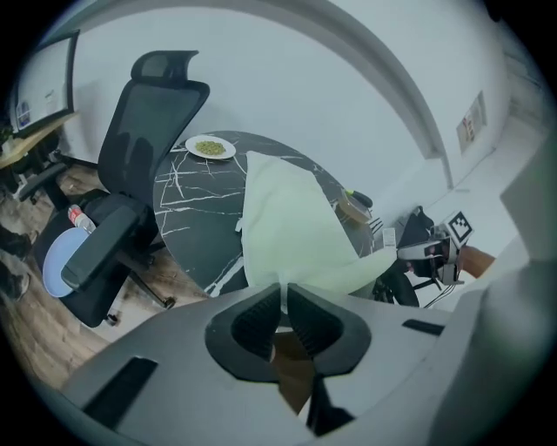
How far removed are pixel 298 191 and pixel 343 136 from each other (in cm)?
64.6

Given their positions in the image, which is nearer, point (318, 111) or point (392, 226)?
point (318, 111)

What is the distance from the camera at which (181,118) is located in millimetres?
332

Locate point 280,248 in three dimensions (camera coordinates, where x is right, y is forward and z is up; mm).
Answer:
(1, 240, -49)

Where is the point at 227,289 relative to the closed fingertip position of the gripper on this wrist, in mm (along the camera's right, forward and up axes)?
(-84, 59, -44)

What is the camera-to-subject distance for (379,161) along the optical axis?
826mm

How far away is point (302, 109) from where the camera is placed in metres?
0.60

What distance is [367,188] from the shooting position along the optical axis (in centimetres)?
100.1

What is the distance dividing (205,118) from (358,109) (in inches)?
35.70

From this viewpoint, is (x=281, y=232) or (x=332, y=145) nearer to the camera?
(x=281, y=232)

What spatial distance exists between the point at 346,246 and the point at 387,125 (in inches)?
37.68

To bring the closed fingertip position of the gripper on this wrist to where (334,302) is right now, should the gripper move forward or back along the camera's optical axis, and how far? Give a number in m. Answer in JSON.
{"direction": "back", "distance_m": 0.038}

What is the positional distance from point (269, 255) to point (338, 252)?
0.18 metres

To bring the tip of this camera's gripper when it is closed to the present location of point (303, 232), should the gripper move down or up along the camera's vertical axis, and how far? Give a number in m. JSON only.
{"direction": "up", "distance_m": 0.031}

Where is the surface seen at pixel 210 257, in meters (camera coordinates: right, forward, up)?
(-0.108, 0.185, -0.055)

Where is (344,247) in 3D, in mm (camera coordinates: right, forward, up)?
(163, 314, -66)

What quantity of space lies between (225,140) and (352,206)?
21.24 inches

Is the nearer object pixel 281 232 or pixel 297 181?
pixel 281 232

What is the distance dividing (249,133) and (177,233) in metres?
0.60

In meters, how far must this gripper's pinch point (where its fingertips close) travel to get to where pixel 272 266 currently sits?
0.10

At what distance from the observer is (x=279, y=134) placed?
70.1 centimetres

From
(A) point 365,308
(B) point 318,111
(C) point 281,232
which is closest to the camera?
(A) point 365,308

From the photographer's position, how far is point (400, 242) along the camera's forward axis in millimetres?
1083

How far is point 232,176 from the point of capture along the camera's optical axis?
32.3cm

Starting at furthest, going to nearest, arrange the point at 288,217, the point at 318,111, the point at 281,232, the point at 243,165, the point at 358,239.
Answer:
the point at 318,111, the point at 358,239, the point at 243,165, the point at 288,217, the point at 281,232

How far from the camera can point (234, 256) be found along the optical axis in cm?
20.5

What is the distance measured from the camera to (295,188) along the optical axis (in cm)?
40.0
